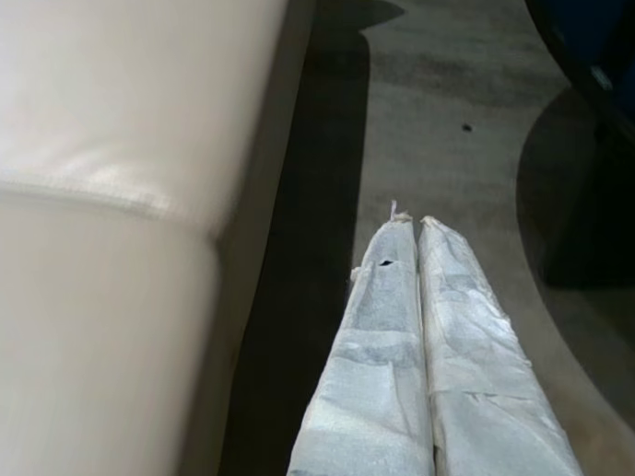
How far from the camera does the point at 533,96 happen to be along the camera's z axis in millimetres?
1190

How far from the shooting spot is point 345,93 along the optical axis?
45.23 inches

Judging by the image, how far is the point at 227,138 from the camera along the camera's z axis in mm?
436

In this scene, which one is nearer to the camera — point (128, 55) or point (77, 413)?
point (77, 413)

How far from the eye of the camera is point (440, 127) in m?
1.110

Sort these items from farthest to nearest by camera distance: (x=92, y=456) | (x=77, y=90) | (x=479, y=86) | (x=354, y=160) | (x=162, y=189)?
(x=479, y=86), (x=354, y=160), (x=77, y=90), (x=162, y=189), (x=92, y=456)

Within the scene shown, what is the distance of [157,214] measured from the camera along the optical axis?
388 mm

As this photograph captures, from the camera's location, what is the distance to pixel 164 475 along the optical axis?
28.7cm

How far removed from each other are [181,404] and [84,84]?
25.5cm

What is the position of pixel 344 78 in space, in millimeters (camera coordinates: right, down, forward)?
(53, -308, 1177)

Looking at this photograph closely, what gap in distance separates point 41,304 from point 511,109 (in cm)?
102.6

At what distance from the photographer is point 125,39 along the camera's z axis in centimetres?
47.5

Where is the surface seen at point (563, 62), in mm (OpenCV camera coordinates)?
(221, -158, 529)

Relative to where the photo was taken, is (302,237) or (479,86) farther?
(479,86)

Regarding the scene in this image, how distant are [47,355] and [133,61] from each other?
0.801 feet

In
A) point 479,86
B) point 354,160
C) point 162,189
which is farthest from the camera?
point 479,86

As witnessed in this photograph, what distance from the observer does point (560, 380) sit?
31.48 inches

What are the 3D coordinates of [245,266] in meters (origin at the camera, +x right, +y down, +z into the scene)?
(-0.056, 0.024, 0.471)

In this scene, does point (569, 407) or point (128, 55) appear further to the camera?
point (569, 407)

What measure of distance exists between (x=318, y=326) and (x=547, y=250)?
1.171ft

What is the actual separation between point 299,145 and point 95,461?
0.811 metres

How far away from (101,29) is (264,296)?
45.3cm

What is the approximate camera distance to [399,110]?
113.0cm
